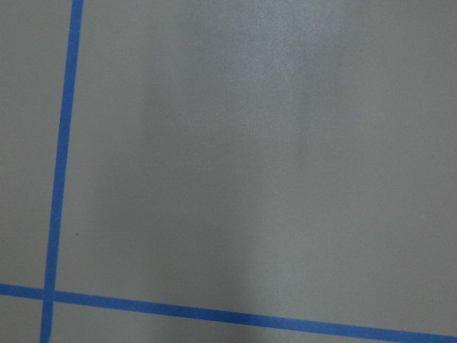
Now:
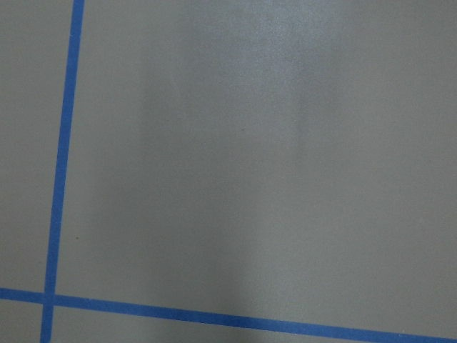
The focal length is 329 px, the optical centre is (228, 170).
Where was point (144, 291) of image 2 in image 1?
[144, 288]
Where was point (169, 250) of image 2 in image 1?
[169, 246]
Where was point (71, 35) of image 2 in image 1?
[70, 30]
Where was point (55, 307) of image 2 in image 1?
[55, 303]
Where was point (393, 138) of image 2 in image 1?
[395, 133]
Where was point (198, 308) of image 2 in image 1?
[199, 304]
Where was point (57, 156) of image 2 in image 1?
[57, 152]
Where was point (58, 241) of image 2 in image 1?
[57, 237]
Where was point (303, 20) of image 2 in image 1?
[304, 14]
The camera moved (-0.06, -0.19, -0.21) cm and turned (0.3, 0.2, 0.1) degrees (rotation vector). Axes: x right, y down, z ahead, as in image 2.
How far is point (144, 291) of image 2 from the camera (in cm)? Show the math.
In image 1: (144, 288)
Lens distortion: small
Corrected for the turn = (144, 288) rotated by (-0.3, -0.2, -0.1) degrees = (143, 290)
Shift in x = 143 - 144 = -1 px, too small to triangulate
Depth by eye ≈ 28.9 cm
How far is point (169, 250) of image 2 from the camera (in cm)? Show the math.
In image 1: (169, 246)
Lens distortion: small
Corrected for the turn = (169, 246) rotated by (-0.3, -0.2, -0.1) degrees = (168, 248)
Shift in y = 248 - 250 = -2 px, too small to triangulate
Depth by eye ≈ 28.8 cm
